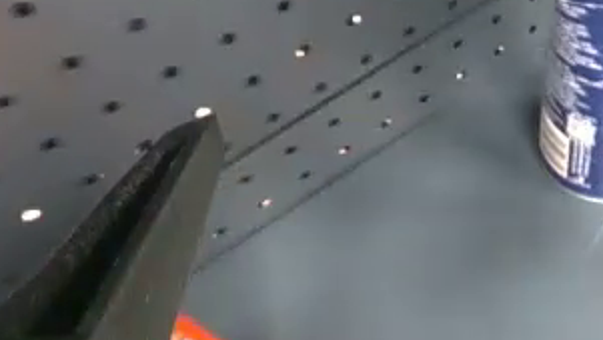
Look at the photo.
Pixel (457, 267) and pixel (3, 167): which of them is farther from the lens? pixel (457, 267)
Depth check: is pixel (79, 303) in front of pixel (411, 37) from the camera's point of view? Write 1 for yes and 0 for no. 1
What's the distance to pixel (599, 183) from the camera position (mm)? Digits only. 282
Pixel (3, 167) is how far from pixel (287, 141) (mm)? Digits only. 114
Could you tell me how far apart pixel (599, 183) and pixel (411, 37) really are (mm)? Digits only. 111
distance camera pixel (287, 141)
I need it in mm. Digits only. 311
Can you estimate how far pixel (457, 267) is from pixel (79, 303) (mm)? Digits only. 231
Depth to pixel (13, 183), please. I need it in mm. Digits only. 258
